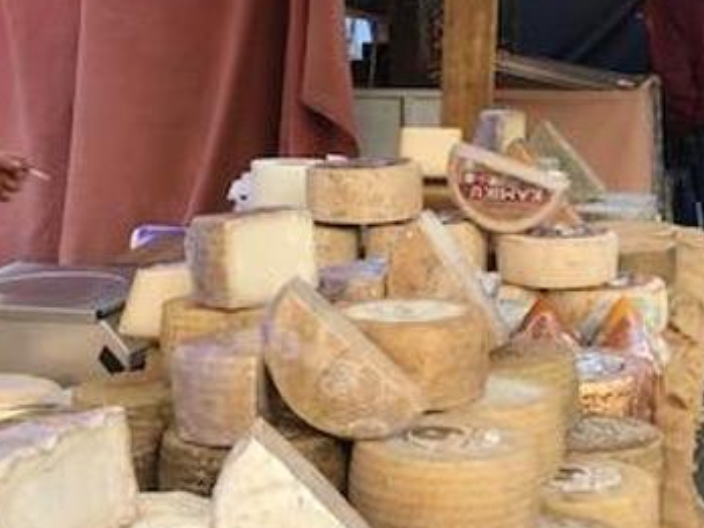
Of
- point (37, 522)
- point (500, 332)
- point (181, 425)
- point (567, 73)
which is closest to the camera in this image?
point (37, 522)

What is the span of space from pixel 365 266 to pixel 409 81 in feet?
13.6

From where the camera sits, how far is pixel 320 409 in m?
1.51

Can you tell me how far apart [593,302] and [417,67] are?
153 inches

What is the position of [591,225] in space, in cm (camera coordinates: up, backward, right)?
(8, -275, 48)

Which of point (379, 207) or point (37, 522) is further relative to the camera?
point (379, 207)

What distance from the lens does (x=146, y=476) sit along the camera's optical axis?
1659mm

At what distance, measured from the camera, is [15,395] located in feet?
5.82

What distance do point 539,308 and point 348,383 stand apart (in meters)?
0.89

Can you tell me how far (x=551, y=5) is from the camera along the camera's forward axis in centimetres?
802

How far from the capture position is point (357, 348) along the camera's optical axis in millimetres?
1492

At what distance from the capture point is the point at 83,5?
4.11 metres

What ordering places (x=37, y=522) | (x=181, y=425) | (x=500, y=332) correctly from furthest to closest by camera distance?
1. (x=500, y=332)
2. (x=181, y=425)
3. (x=37, y=522)

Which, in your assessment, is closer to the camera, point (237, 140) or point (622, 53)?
point (237, 140)

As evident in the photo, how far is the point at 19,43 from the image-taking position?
448cm

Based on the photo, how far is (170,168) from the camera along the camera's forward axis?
4051 millimetres

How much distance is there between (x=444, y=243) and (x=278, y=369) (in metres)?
0.48

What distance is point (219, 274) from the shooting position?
178cm

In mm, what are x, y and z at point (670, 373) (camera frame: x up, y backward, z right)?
(-192, -2414, 560)

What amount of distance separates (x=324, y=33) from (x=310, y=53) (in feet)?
0.21

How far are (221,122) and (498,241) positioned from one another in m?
1.66

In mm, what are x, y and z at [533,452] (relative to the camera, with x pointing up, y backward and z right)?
(-208, -1528, 200)

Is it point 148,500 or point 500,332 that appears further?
point 500,332
